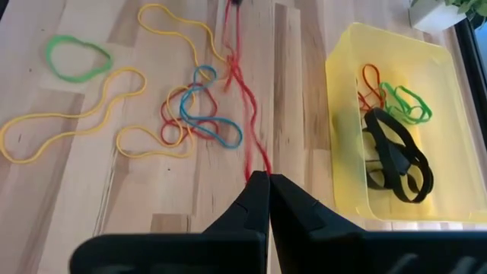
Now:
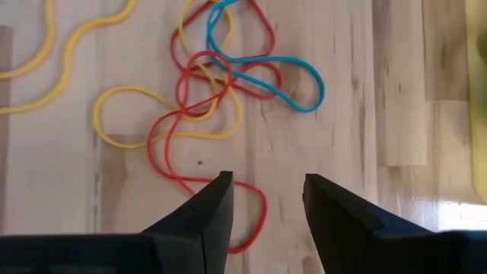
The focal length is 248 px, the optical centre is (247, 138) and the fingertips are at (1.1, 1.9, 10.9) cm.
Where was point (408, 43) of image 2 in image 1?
[294, 116]
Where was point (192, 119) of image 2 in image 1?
[168, 145]
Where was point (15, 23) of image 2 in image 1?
[86, 92]
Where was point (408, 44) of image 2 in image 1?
[294, 117]
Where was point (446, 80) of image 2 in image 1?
[316, 138]
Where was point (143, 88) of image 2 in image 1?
[144, 128]
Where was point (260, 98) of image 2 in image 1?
[206, 138]
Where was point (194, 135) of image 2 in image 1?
[168, 154]
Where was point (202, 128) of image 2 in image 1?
[173, 151]
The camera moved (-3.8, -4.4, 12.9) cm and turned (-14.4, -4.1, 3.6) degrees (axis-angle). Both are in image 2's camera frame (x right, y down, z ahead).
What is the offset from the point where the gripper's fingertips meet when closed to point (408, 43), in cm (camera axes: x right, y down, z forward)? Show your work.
In image 1: (294, 116)
Lens distortion: small
Without the rotation = (294, 116) rotated by (14.4, 4.1, -3.6) degrees = (312, 46)
Disparity in x = 312 - 408 = -96 px
Pixels from centre = 312 - 247 = 65 px
Depth = (focal length * move right - pixels from centre * move ahead) / disparity = (248 * (-3.8) - 65 * 12.9) / (-96) = (-942.4 - 838.5) / (-96) = -1780.9 / (-96) = 18.6 cm
Right of the camera: about 12.3 cm
Down from the camera: about -7.2 cm
Offset = (right, down, depth) - fingertips = (12.3, -7.2, 18.6) - (1.1, 1.9, 10.9) = (11.2, -9.1, 7.7) cm
Would the fingertips close on that exact spot? no
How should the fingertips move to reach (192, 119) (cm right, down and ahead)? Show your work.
In image 1: (168, 145)
Lens distortion: small
Without the rotation = (168, 145) rotated by (14.4, 4.1, -3.6) degrees = (184, 87)
Disparity in y = 87 - 119 = -32 px
Pixels from centre = 87 - 138 = -51 px
Depth = (focal length * move down - pixels from centre * move ahead) / disparity = (248 * (-4.4) - (-51) * 12.9) / (-32) = (-1091.2 - (-657.9)) / (-32) = -433.3 / (-32) = 13.5 cm
Right of the camera = (x - centre x) * depth / focal length = (192 - 247) * 13.5 / 248 = -3.0 cm
Down from the camera = (y - centre y) * depth / focal length = (119 - 138) * 13.5 / 248 = -1.0 cm
Offset = (right, down, depth) - fingertips = (-3.0, -1.0, 13.5) - (1.1, 1.9, 10.9) = (-4.1, -2.9, 2.6) cm
Would the fingertips close on that exact spot? no
